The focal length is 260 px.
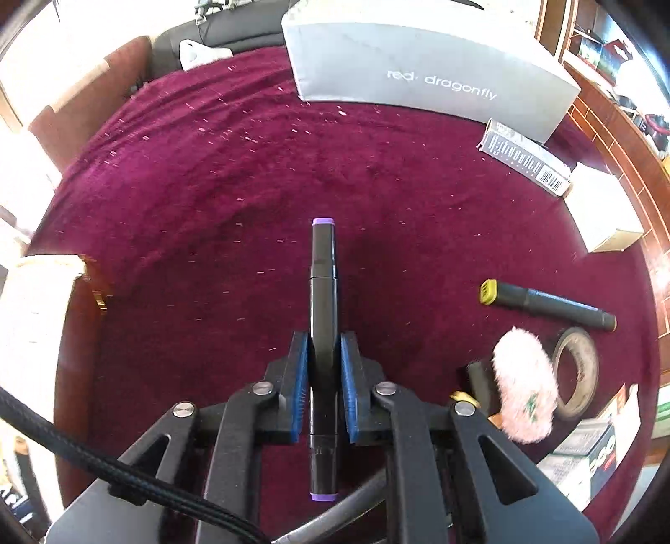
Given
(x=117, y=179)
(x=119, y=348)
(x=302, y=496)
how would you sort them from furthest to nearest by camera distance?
(x=117, y=179), (x=119, y=348), (x=302, y=496)

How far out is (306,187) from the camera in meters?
0.17

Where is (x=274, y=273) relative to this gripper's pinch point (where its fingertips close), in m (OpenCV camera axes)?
(-0.028, -0.038, 0.019)

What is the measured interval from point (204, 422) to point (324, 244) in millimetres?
99

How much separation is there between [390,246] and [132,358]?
0.18 metres

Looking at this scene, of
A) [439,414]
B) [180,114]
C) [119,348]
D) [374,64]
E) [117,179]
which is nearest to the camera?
[439,414]

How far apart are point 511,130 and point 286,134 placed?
20.8cm

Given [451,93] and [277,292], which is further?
[451,93]

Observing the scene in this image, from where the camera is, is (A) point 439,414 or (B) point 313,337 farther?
(B) point 313,337

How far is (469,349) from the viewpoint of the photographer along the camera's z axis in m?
0.12

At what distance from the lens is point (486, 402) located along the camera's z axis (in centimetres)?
9.3

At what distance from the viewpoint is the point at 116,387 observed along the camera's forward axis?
0.403ft

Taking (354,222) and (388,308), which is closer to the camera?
(388,308)

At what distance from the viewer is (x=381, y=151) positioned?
0.607 ft

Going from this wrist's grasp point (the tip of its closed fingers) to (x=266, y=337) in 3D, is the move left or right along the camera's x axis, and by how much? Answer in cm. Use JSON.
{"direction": "left", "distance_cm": 3.0}

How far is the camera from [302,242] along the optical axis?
15.5 centimetres

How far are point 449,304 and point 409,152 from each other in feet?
0.41

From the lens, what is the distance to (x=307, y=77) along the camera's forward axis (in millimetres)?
194

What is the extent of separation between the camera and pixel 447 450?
0.194 feet

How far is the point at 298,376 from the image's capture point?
0.285 feet

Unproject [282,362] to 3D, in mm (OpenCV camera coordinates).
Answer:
(-16, 35, 99)

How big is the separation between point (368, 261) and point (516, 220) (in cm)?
12.5

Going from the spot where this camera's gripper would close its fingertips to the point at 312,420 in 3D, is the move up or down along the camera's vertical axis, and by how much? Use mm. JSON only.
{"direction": "down", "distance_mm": 27}

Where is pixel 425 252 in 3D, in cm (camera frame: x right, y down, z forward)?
(6.2, -1.4, 14.6)

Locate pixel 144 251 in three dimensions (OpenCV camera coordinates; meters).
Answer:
(-0.138, -0.018, 0.165)

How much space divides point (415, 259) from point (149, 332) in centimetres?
17.4

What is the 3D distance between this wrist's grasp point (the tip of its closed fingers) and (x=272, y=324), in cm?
3.0
